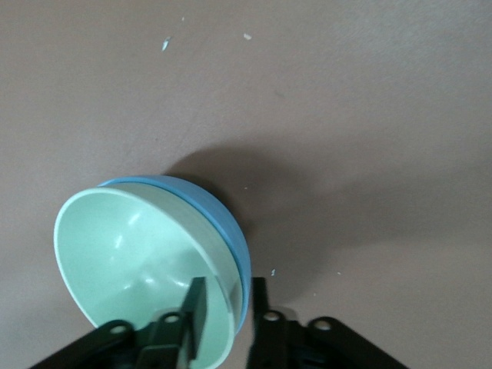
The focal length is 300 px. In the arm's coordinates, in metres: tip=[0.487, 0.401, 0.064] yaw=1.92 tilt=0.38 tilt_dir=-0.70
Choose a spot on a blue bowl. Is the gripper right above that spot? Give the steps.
Blue bowl: pixel (220, 211)
Where the gripper would land: (260, 241)
Offset right in the image ~ -0.011 m
Offset up in the image ~ 0.040 m
Image right, in the arm's axes = (cos(yaw), sin(yaw)) = (cos(1.92), sin(1.92)) = (-0.342, 0.940)
Image up, in the arm's axes = (-sin(yaw), cos(yaw)) = (-0.940, -0.342)
Move = offset right * image right + offset up * image up = -0.011 * (-0.342, 0.940) + 0.040 * (-0.940, -0.342) = (-0.034, -0.024) m
Target = tip + move = (0.487, 0.401) + (-0.034, -0.024) = (0.453, 0.377) m
Distance to move = sqrt((-0.034)**2 + (-0.024)**2) = 0.042 m
Lined up (within 0.02 m)? 0.042 >= 0.02, so no
